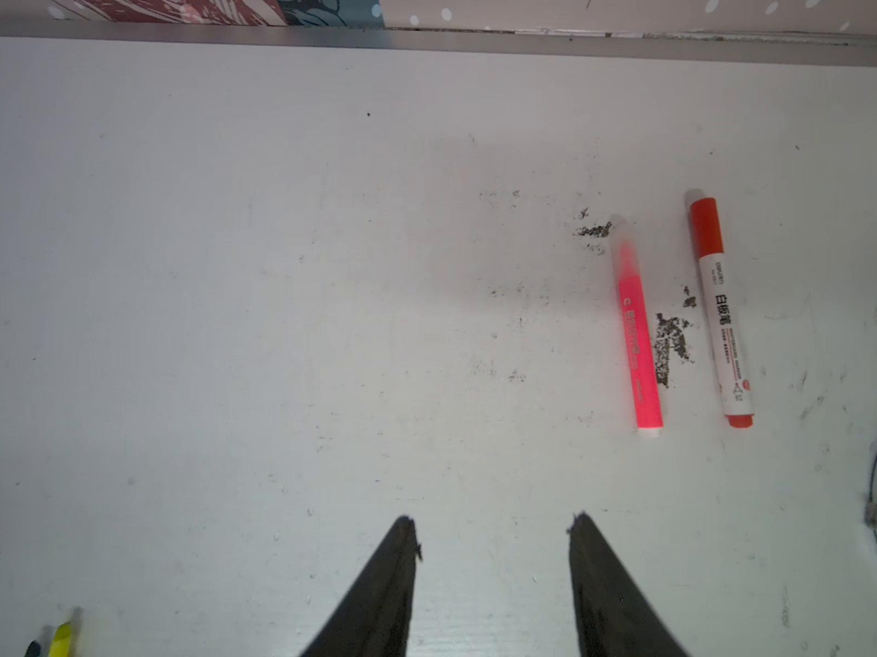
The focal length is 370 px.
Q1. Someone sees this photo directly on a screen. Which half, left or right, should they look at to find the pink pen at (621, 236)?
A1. right

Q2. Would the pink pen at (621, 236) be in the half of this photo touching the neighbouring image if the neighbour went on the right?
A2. yes

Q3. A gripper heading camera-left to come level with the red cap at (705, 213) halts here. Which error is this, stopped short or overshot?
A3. overshot

